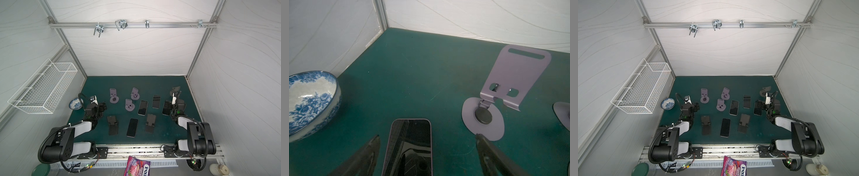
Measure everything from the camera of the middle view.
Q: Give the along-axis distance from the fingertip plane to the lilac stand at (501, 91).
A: 2.9 in
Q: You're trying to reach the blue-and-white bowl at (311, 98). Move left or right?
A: left
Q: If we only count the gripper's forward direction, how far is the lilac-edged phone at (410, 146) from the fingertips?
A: 1.5 in
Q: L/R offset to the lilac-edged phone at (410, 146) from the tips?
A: 1.1 in to the left
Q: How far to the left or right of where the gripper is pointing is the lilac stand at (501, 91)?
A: 4.6 in to the right
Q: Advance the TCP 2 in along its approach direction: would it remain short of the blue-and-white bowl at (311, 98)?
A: yes
